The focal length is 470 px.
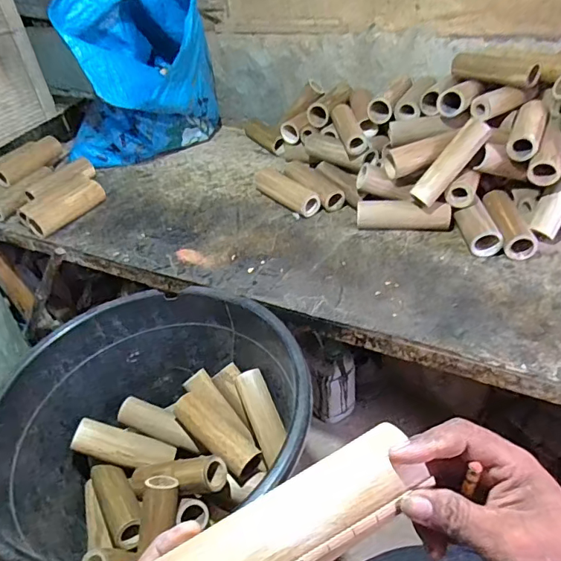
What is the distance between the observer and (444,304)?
2.544 ft

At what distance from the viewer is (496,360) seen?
0.674 m

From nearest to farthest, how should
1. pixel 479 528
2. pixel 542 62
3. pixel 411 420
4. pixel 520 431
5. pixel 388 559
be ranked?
1. pixel 479 528
2. pixel 388 559
3. pixel 542 62
4. pixel 520 431
5. pixel 411 420

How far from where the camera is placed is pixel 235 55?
4.293ft

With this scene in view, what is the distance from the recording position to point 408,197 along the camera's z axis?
92.6 centimetres

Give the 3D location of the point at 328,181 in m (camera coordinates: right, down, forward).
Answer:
(0.110, -0.227, 1.064)

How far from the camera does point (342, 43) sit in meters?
1.193

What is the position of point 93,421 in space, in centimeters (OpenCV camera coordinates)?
(-34.5, 26.0, 85.9)

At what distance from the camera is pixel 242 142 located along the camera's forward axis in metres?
1.363

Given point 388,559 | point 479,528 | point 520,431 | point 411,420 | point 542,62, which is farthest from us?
point 411,420

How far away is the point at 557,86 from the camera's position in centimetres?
87.9

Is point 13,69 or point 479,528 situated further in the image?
point 13,69

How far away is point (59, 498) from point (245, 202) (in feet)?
2.287

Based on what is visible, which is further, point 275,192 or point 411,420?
point 411,420

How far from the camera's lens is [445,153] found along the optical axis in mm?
896

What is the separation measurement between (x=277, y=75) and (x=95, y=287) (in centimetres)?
85.4

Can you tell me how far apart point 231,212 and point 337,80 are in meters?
0.492

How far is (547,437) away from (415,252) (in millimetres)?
528

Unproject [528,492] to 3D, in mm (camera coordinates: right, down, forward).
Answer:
(143, 122, 268)

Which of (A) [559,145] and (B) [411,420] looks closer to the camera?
(A) [559,145]

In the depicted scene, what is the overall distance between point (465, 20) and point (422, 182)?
46.5cm

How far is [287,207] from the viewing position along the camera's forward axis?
1033 millimetres

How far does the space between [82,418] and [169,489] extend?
0.255 meters
